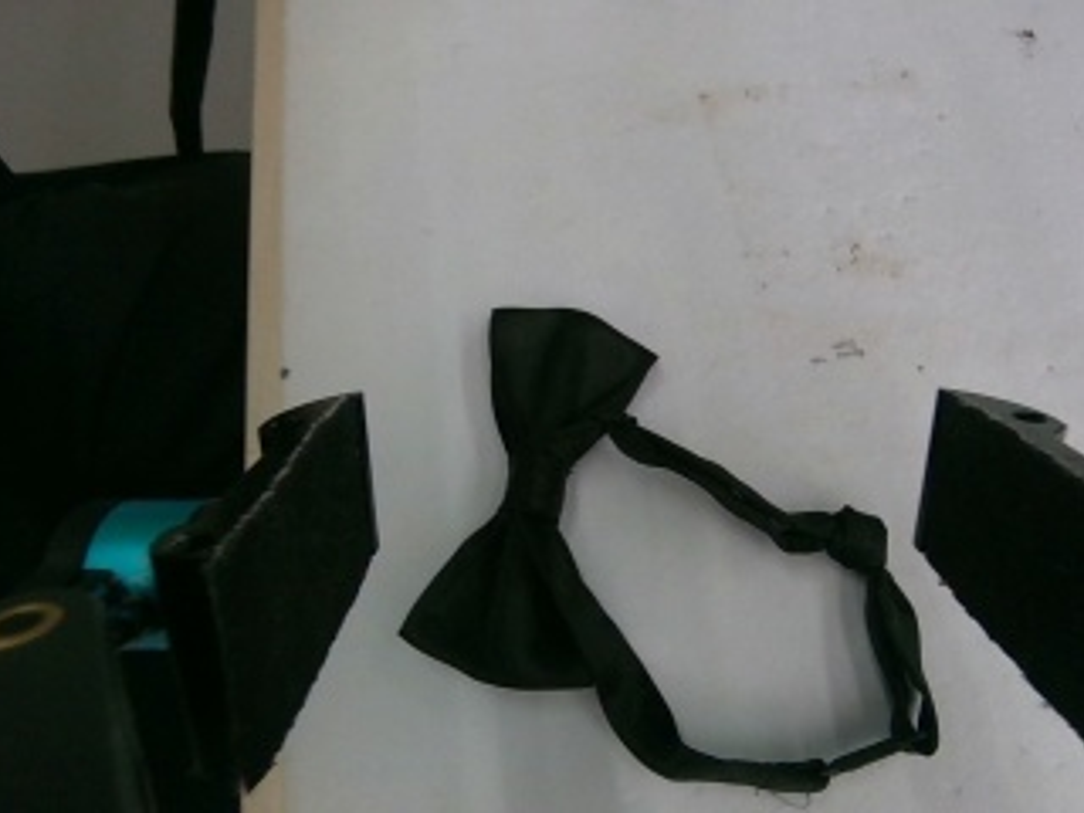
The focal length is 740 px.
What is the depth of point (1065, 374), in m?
0.212
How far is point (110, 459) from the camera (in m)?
0.354
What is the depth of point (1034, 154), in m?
0.240
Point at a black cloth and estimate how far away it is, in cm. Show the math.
Position in the image: (506, 618)
Opposite edges: (509, 484), (931, 701)
Apparent size = sqrt((931 - 509)**2 + (701 - 484)**2) = 475 px
Real size ~ 11.3 cm
Distance from the camera = focal length * real size / apparent size = 740 * 11.3 / 475 = 17.6 cm
